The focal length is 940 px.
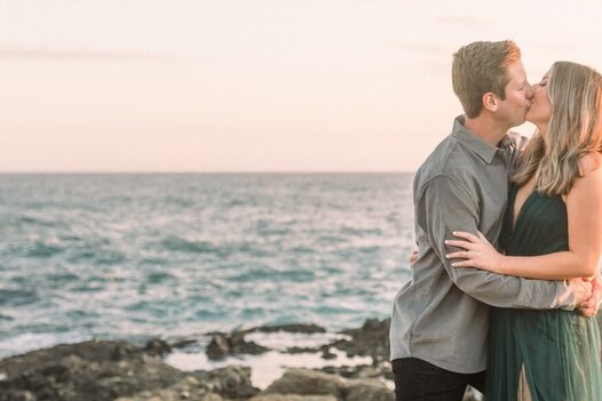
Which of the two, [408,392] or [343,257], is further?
[343,257]

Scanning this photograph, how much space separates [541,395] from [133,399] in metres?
11.2

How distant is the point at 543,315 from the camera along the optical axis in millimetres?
4107

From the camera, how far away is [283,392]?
14.6 meters

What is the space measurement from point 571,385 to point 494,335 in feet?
1.34

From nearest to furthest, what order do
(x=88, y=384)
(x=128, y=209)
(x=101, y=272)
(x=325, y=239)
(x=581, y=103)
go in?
(x=581, y=103)
(x=88, y=384)
(x=101, y=272)
(x=325, y=239)
(x=128, y=209)

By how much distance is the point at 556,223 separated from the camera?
4.06 m

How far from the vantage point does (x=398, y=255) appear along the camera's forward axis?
40.2 meters

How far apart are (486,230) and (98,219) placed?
208 feet

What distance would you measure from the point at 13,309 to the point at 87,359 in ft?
30.7

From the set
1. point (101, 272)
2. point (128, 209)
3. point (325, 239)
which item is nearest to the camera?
point (101, 272)

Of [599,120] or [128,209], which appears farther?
[128,209]

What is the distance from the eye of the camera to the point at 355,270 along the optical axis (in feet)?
115

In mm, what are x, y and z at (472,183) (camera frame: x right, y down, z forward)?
(760, -75, 4121)

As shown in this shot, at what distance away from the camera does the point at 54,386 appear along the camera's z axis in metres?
16.6

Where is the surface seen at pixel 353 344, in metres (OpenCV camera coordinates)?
(1.19, 3.27, 21.05)

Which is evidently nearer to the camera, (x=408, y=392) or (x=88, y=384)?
(x=408, y=392)

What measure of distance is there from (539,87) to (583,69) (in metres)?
0.21

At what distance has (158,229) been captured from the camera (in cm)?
5705

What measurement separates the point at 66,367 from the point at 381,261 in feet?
71.7

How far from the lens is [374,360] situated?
750 inches

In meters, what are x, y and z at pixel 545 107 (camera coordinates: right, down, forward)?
(1.09, -0.41, 4.12)

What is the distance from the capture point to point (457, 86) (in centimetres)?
418
